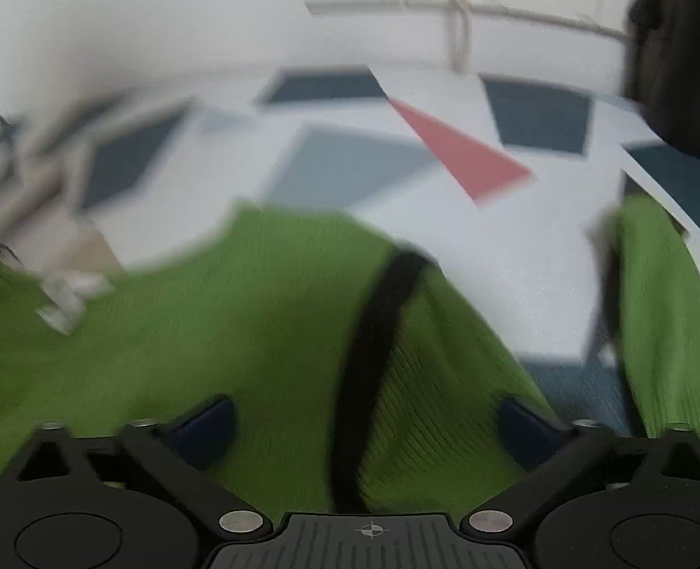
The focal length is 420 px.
Question: How far into the scene is the spot at pixel [504, 467], counting from the camera? Measure in cm.
Answer: 11.7

Question: distance camera the spot at pixel [118, 204]
Measure in cm.
Answer: 25.9

Question: Is the spot at pixel [134, 12] more than 14 centimetres from where the picture was taken?
Answer: Yes

Question: Which is nearer to us in this shot, the spot at pixel [138, 333] or the spot at pixel [491, 57]?
Answer: spot at pixel [138, 333]

Question: does the spot at pixel [62, 259] sit further than 50 centimetres away from the lens
Answer: No

